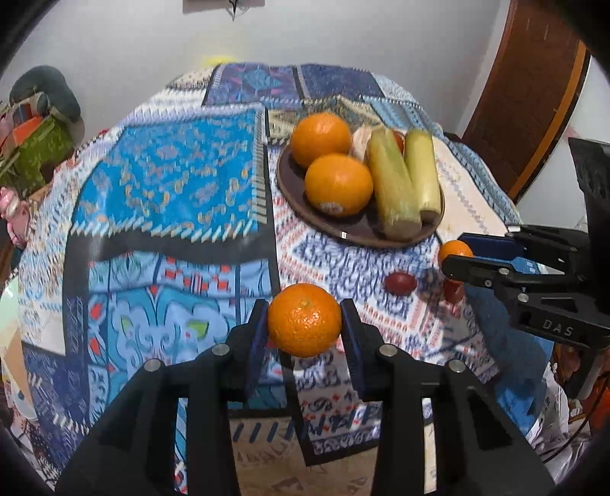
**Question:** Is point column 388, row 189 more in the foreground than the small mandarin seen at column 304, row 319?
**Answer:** no

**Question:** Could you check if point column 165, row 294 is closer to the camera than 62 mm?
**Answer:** no

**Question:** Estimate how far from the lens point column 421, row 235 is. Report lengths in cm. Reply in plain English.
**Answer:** From the lens, point column 421, row 235 is about 20.1 cm away.

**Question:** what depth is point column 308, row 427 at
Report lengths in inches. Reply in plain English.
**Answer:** From where the picture was taken, point column 308, row 427 is about 4.3 in away.

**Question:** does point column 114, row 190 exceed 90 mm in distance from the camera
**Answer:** yes

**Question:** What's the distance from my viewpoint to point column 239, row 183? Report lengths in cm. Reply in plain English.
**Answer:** In this image, the depth of point column 239, row 183 is roughly 22.4 cm.

